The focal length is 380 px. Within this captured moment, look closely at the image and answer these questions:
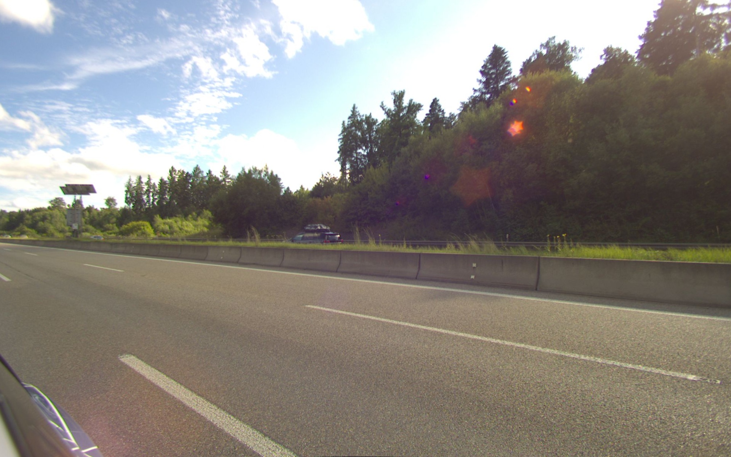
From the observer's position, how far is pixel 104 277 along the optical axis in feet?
45.4

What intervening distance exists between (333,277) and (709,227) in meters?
25.0

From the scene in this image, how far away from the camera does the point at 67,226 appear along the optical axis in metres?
46.3

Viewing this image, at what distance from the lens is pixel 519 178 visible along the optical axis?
1196 inches

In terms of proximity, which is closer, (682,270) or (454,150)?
(682,270)

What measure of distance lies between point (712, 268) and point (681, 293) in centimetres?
68

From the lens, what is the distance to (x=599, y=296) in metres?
8.23

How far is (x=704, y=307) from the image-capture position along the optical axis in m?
7.02

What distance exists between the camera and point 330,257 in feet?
47.3

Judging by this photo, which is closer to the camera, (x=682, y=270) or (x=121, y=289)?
(x=682, y=270)

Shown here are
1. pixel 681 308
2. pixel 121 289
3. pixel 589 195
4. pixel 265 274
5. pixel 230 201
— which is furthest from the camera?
pixel 230 201

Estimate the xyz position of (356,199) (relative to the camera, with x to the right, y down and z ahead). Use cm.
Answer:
(-33, -321, 4531)

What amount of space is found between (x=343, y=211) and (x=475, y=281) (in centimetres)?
3551

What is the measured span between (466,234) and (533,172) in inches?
341

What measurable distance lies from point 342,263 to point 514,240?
20.9 m

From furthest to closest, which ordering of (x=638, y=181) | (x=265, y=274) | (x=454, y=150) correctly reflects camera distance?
(x=454, y=150) → (x=638, y=181) → (x=265, y=274)

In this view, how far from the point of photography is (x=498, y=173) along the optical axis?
3039 centimetres

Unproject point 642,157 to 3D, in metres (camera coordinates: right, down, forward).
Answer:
(18.96, -4.56, 25.52)

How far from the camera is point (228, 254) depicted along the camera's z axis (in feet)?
64.4

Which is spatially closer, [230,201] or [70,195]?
[70,195]

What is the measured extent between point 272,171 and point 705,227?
169ft

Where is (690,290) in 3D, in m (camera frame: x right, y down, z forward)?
(6.47, 1.19, 7.42)

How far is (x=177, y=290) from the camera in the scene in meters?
10.2
